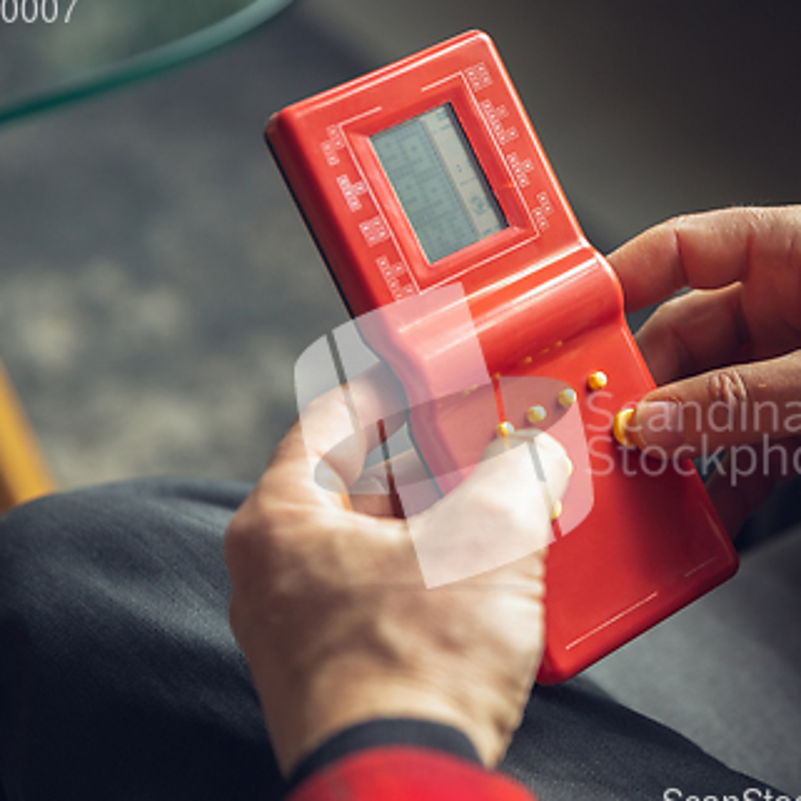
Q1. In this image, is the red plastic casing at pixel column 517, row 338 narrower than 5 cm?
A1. Nope

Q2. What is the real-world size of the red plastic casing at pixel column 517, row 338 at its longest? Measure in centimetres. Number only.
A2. 17

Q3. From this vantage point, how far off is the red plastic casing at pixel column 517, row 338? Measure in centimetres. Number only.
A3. 38

